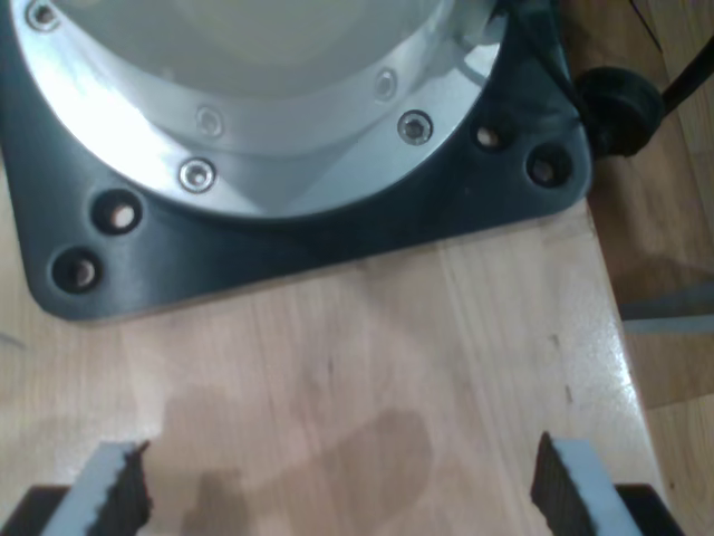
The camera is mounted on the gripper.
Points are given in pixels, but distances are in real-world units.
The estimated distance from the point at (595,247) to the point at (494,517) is 0.077 metres.
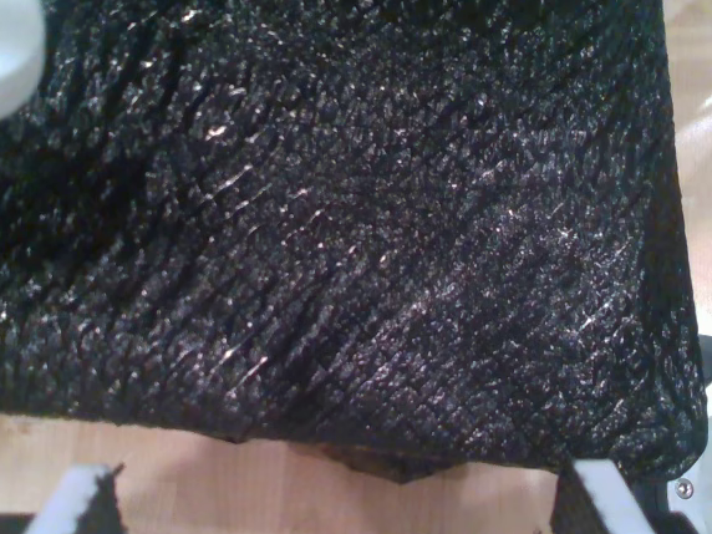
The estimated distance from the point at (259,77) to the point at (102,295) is 0.097 metres.
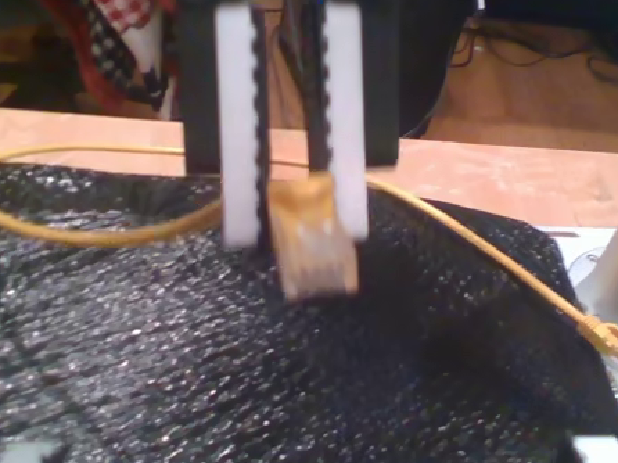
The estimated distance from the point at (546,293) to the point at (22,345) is 0.291 metres.
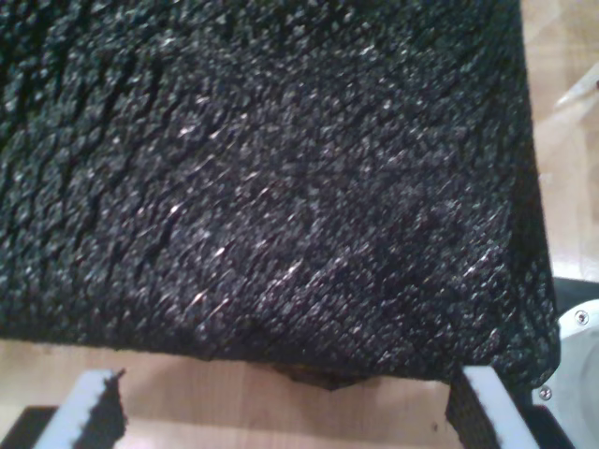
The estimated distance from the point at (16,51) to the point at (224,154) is 0.109 metres.
